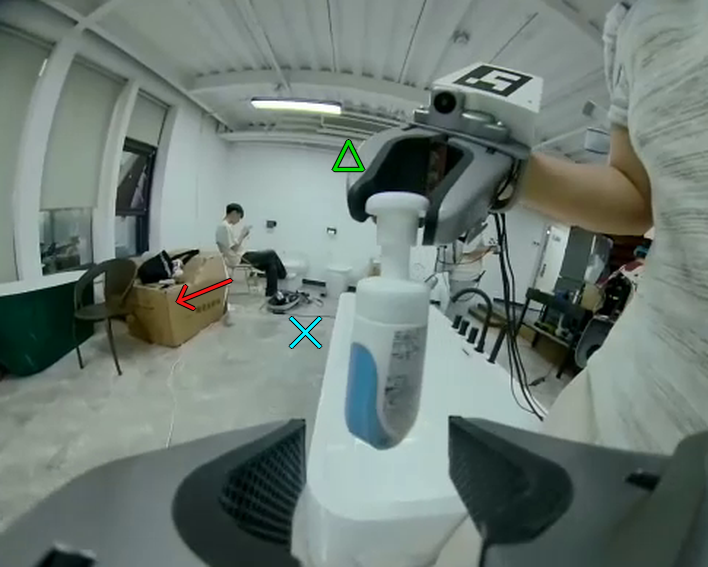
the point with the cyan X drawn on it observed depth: 221 cm
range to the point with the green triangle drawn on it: 365 cm
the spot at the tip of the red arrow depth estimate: 153 cm
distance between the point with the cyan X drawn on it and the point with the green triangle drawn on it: 309 cm
